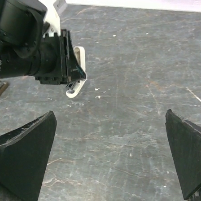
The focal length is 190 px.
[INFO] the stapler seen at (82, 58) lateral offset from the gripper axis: left: 7 cm
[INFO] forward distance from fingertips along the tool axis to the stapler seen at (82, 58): 26 cm
